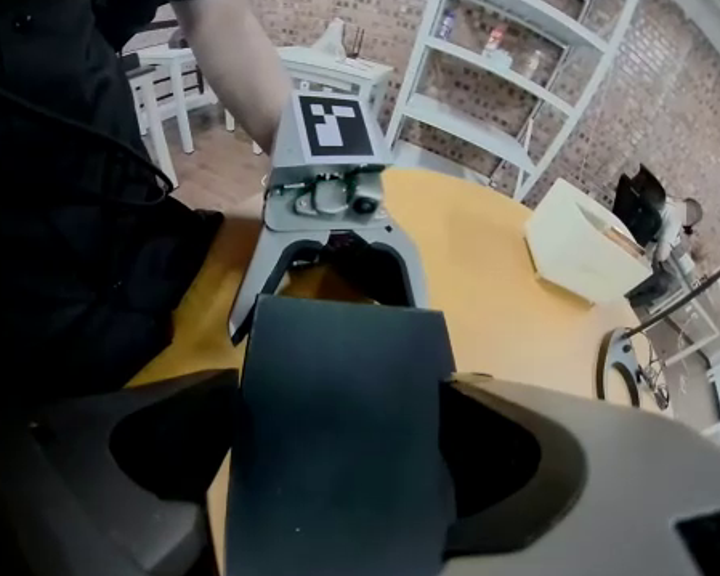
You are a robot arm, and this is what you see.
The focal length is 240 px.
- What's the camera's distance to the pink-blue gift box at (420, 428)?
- I can't spot any pink-blue gift box.
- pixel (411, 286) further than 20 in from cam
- Nope
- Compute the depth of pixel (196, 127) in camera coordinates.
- 75.3 in
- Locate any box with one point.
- (335, 411)
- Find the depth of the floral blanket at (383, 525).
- I can't spot any floral blanket.
